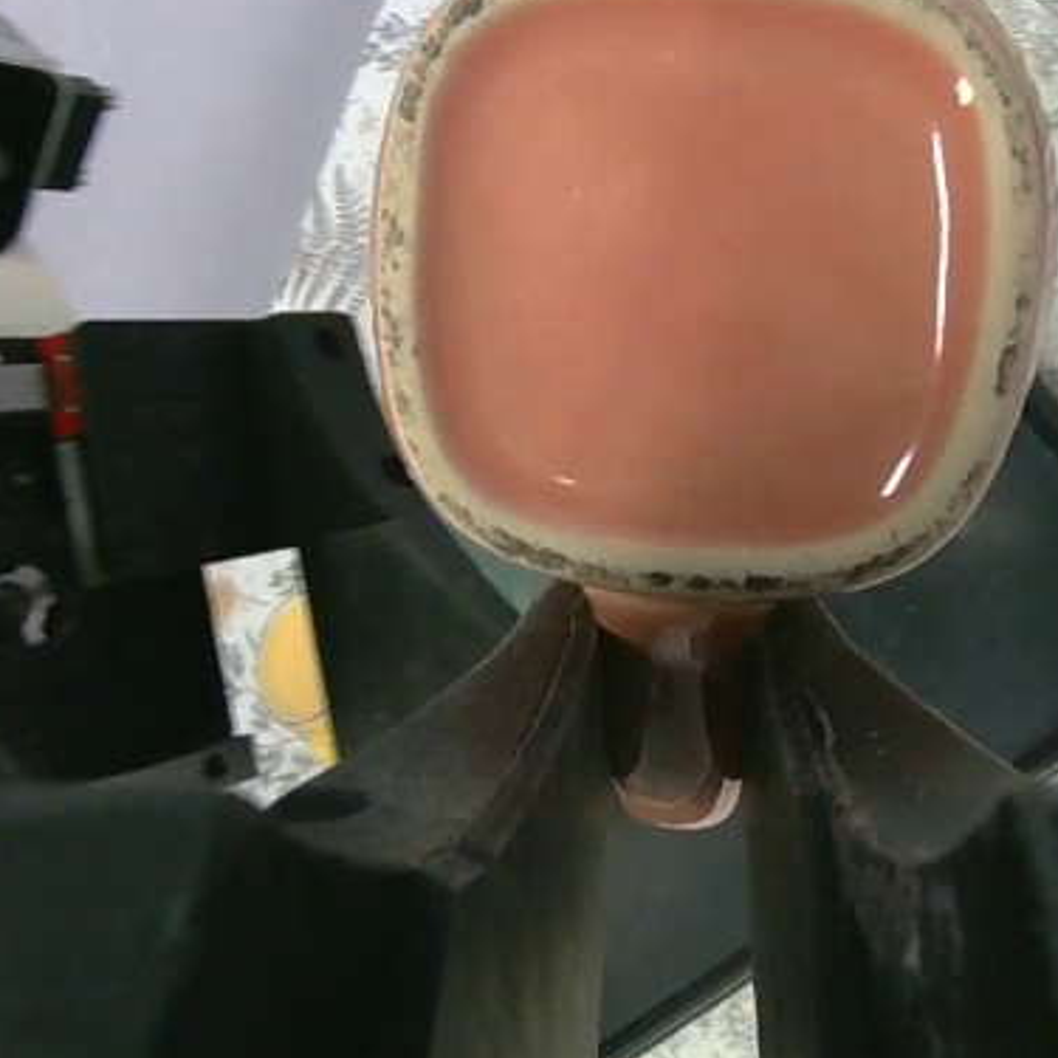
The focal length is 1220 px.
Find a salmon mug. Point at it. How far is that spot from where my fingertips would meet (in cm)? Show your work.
Where the fingertips would meet: at (679, 576), depth ≈ 14.9 cm
Salmon mug: at (720, 184), depth ≈ 8.9 cm
Ahead = object depth - fingertip depth = 8.9 - 14.9 = -6.0 cm
Right of the fingertips ≈ 0.3 cm
Down from the fingertips ≈ -3.6 cm
Distance = √(ahead² + right² + down²) = √((-6.0)² + 0.3² + (-3.6)²) = 7.0 cm
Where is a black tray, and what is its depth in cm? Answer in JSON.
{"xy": [1036, 630], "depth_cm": 43.9}
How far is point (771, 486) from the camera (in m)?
0.093
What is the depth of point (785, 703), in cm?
9.5
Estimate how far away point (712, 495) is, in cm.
9.4
